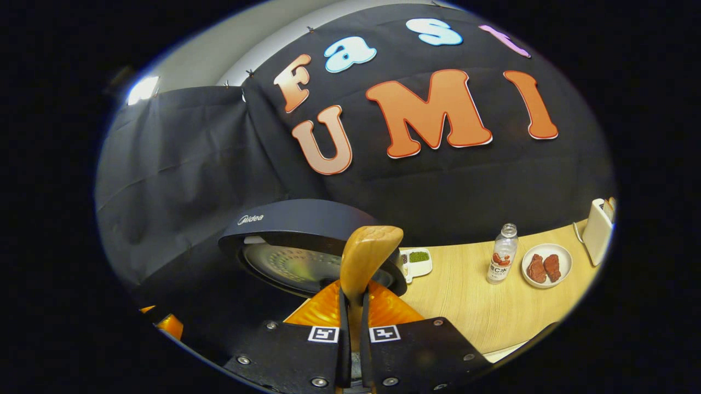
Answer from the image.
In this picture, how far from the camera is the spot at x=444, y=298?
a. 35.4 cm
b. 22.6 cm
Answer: a. 35.4 cm
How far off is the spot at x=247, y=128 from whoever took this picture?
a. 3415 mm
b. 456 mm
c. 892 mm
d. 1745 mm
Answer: c. 892 mm
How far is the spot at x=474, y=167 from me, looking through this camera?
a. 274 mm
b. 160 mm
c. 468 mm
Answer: c. 468 mm
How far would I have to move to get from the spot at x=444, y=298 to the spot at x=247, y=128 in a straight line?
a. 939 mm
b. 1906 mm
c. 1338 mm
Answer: c. 1338 mm
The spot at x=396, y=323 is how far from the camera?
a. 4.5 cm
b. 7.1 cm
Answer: b. 7.1 cm
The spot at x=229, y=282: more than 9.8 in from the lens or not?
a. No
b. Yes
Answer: b. Yes
